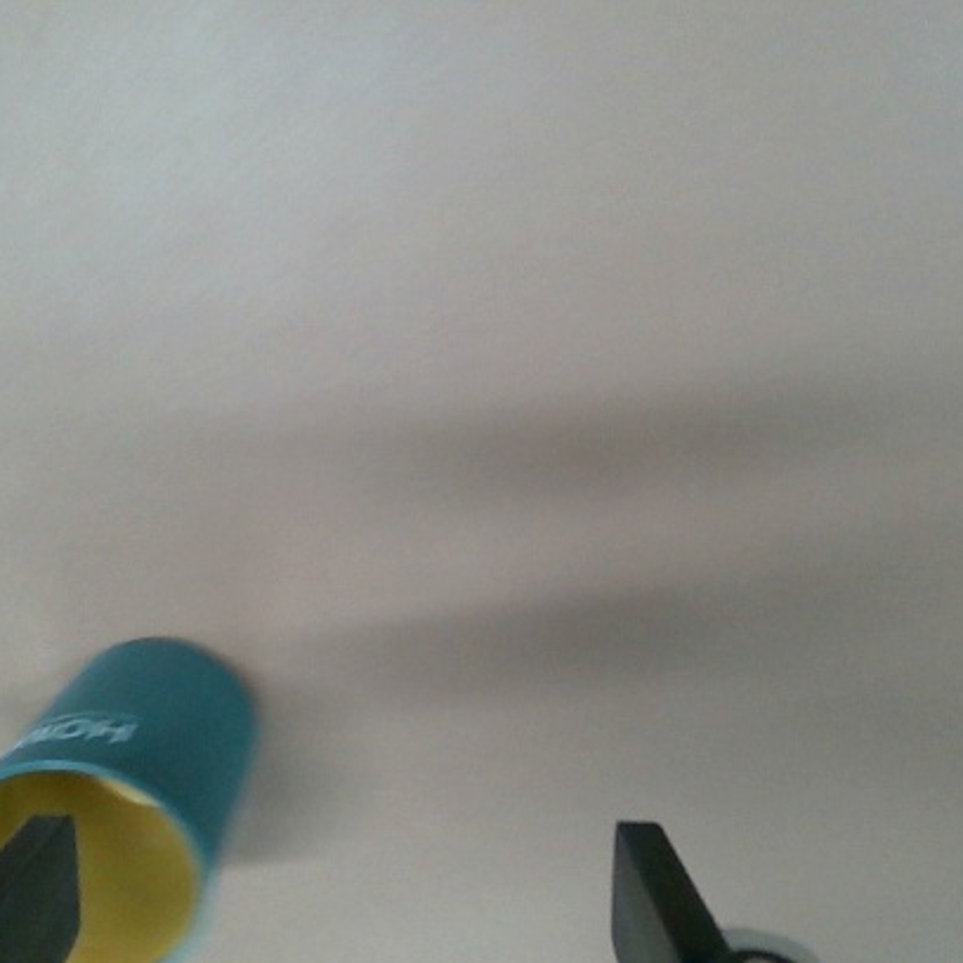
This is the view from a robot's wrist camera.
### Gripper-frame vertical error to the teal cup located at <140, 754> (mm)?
26 mm down.

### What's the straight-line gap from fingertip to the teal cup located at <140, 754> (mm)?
130 mm.

